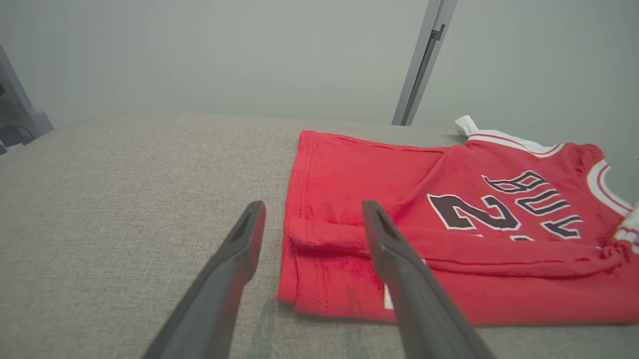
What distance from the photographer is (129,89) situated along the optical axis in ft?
1.92

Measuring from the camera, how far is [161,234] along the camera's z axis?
6.92 inches

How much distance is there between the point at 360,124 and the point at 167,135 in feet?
0.88

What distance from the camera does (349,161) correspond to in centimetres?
27.1

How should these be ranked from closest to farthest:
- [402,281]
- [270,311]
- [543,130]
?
[402,281] → [270,311] → [543,130]

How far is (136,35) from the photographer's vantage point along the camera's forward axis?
20.38 inches

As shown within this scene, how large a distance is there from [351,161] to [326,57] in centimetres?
42.7

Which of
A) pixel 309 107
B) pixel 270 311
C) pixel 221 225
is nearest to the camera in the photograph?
pixel 270 311

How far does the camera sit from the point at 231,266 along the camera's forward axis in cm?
7.3

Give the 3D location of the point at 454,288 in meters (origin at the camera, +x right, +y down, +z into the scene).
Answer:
(0.086, 0.064, 0.153)

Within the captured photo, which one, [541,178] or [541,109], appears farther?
[541,109]

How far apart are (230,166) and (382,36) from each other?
0.53m

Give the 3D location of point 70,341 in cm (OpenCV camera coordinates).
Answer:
(-13.3, 8.1, 12.0)

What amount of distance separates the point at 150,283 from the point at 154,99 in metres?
0.63

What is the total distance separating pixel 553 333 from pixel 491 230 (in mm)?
82

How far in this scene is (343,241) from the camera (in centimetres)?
15.7

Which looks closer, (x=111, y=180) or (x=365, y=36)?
(x=111, y=180)

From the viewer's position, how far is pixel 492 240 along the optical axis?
0.576 feet

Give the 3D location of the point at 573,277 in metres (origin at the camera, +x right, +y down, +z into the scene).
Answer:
(0.184, 0.064, 0.167)

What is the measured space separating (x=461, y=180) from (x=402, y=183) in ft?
0.21

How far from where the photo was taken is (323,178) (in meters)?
0.24

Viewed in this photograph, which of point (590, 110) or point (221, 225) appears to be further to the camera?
point (590, 110)

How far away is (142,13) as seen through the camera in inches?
19.49
